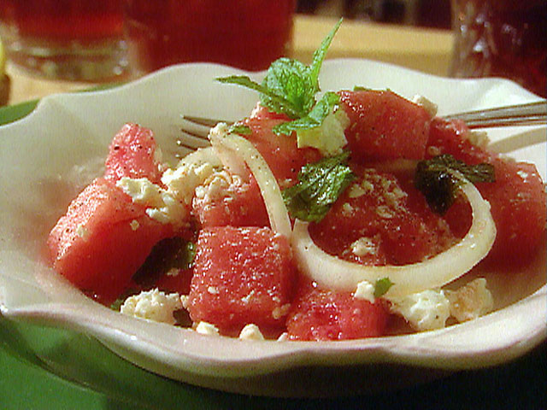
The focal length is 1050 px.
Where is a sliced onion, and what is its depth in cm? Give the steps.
Position in the image: (401, 273)
Endpoints: (303, 272), (493, 241)
Size in pixels = √((493 - 303)² + (272 - 241)²) = 193 px
Physical size ≈ 5.3 cm
Distance from the camera = focal length × physical size / size in pixels = 1050 × 5.3 / 193 = 28.8 cm
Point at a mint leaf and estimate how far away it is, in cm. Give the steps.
Position in the image: (289, 83)
Endpoints: (260, 98), (341, 22)
Size in pixels = √((341 - 260)² + (98 - 22)²) = 111 px
Physical size ≈ 3.4 cm
Distance from the camera = focal length × physical size / size in pixels = 1050 × 3.4 / 111 = 32.2 cm
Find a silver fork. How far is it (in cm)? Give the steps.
Position in the image: (472, 119)
Endpoints: (182, 131), (546, 114)
Size in pixels = √((546 - 182)² + (131 - 114)²) = 364 px
Physical size ≈ 12.9 cm
Distance from the camera = focal length × physical size / size in pixels = 1050 × 12.9 / 364 = 37.2 cm
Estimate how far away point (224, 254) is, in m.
0.288
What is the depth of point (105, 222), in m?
0.300
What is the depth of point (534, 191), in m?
0.330
